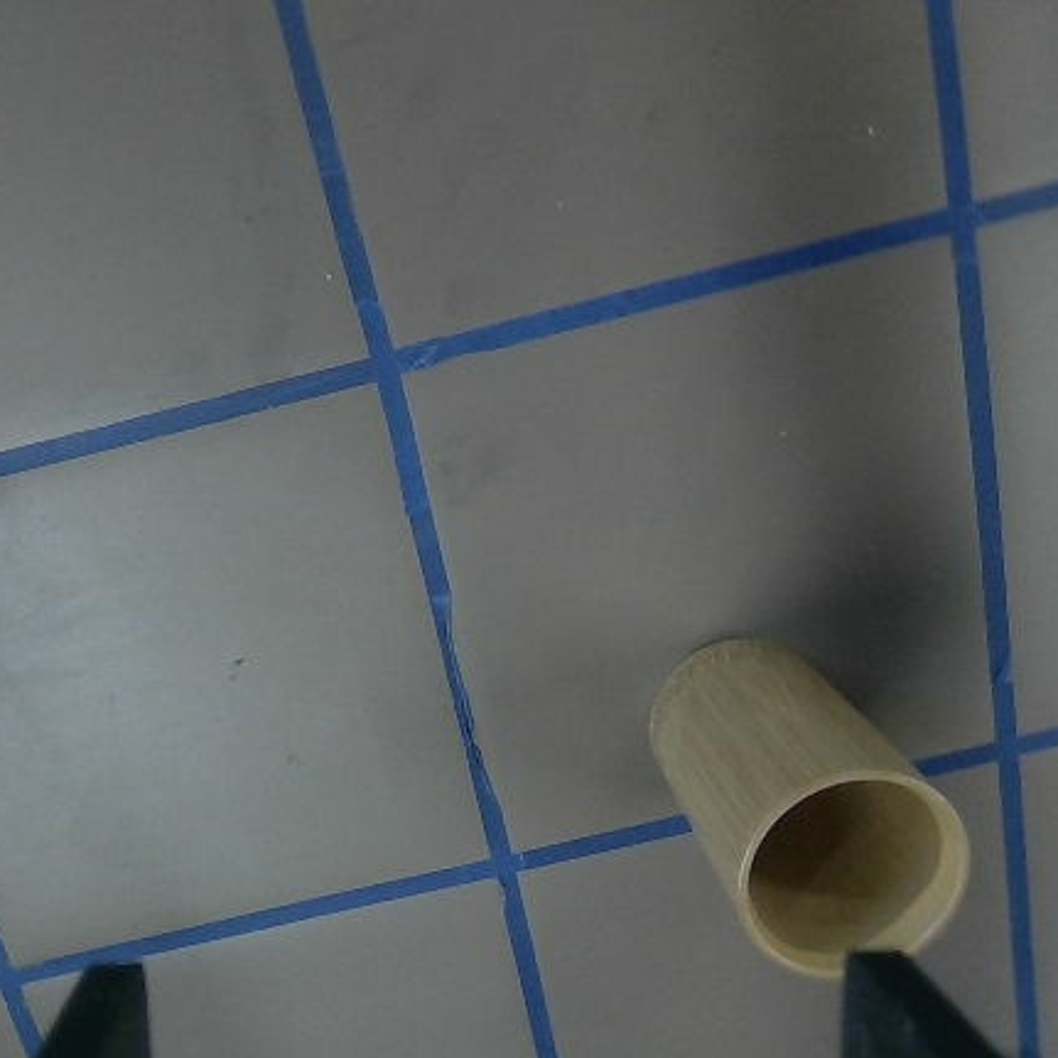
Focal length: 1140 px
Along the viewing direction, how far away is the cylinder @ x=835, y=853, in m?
That's 0.465 m.
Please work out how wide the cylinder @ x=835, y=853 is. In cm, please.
That'd be about 8.7 cm.
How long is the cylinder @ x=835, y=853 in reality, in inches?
About 5.9 in, I think.
